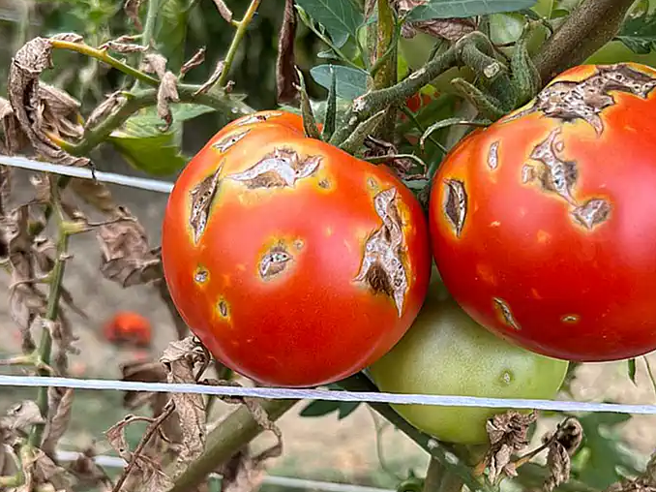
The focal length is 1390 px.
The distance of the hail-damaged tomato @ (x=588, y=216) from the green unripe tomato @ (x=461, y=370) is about 74mm.
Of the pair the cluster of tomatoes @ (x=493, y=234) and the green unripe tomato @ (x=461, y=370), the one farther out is the green unripe tomato.
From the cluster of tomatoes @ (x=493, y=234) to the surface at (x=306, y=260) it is 46mm.
